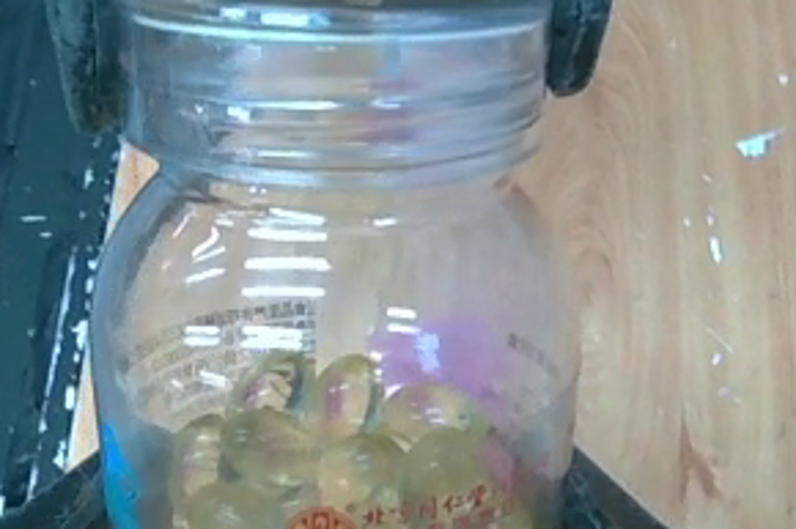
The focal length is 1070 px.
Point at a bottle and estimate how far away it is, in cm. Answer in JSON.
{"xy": [336, 324], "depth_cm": 9.4}
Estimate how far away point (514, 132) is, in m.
0.10
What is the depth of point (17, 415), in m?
0.36
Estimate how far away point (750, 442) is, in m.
0.33
